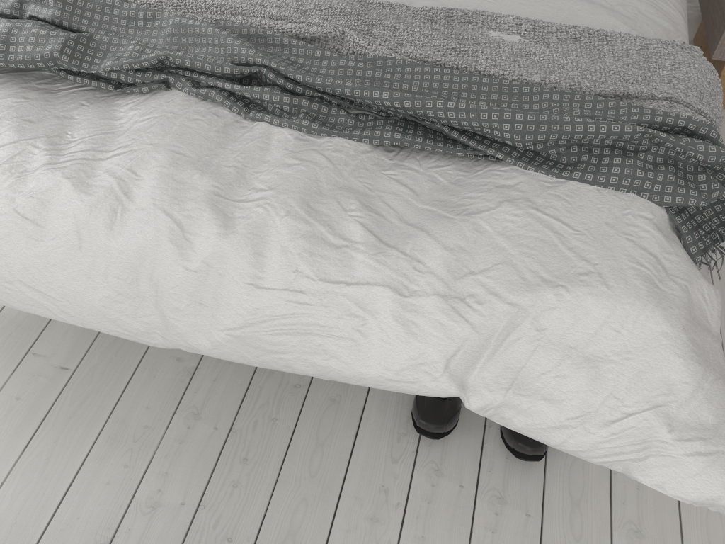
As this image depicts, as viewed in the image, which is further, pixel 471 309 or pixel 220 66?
pixel 220 66

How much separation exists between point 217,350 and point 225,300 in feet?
0.35

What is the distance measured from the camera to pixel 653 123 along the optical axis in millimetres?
1236

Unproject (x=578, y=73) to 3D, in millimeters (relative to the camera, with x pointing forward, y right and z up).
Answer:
(1428, 492, 452)

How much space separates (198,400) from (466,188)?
31.8 inches

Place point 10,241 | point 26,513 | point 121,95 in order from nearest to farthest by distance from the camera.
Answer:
point 10,241
point 26,513
point 121,95

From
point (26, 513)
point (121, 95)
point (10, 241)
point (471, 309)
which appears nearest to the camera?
point (471, 309)

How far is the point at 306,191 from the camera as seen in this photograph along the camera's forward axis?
1.22m

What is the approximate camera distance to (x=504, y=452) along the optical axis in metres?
1.44

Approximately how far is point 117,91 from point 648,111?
45.4 inches

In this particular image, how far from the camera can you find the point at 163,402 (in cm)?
150

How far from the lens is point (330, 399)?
59.8 inches

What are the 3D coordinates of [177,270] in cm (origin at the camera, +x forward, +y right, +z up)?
(118, -35, 0)

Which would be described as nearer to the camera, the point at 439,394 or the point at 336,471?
the point at 439,394

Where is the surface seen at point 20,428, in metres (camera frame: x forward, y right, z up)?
(1.46, -0.79, -0.36)

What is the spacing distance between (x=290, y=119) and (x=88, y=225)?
0.47 meters

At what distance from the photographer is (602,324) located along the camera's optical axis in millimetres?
1083

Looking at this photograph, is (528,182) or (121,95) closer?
(528,182)

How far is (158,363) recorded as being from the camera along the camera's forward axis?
1577 mm

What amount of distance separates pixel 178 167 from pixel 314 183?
0.91 feet

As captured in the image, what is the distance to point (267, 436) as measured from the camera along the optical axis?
4.77ft

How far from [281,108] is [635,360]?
868mm

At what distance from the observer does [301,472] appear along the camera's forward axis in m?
1.40
